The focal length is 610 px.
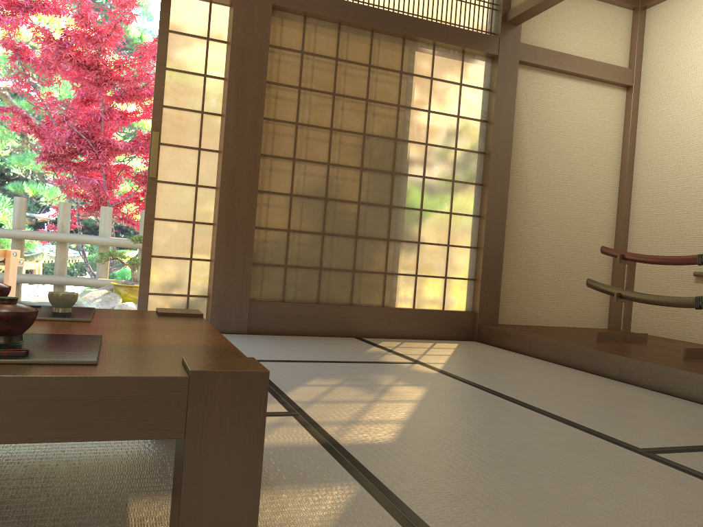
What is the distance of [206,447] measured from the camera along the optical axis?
3.23ft

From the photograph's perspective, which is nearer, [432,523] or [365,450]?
[432,523]

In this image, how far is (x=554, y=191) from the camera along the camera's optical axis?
198 inches

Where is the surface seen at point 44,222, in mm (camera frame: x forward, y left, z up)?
(9292, 4678, 623)

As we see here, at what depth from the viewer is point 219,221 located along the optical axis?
400 centimetres

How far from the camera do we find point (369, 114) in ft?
14.6

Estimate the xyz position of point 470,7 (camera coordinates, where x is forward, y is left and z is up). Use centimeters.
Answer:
(471, -92, 198)

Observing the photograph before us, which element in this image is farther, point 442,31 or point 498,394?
point 442,31

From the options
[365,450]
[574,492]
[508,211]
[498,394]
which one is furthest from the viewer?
[508,211]

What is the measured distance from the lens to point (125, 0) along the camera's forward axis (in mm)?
5387

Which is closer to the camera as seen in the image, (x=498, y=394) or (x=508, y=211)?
(x=498, y=394)

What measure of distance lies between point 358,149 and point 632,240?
2539mm

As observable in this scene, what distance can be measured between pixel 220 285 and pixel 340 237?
94 centimetres

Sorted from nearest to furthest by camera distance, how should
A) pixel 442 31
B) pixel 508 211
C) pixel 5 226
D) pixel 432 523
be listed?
pixel 432 523 → pixel 442 31 → pixel 508 211 → pixel 5 226

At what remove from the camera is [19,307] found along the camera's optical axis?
42.5 inches

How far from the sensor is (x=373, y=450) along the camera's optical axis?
1.77 meters

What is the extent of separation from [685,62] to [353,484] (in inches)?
187

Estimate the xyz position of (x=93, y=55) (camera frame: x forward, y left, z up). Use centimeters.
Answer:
(596, 252, 203)

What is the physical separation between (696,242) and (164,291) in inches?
154

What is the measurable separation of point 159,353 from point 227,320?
2.92 m

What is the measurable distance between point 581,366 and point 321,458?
250 centimetres

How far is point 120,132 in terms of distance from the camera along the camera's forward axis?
972cm

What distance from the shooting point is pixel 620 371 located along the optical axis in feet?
11.1
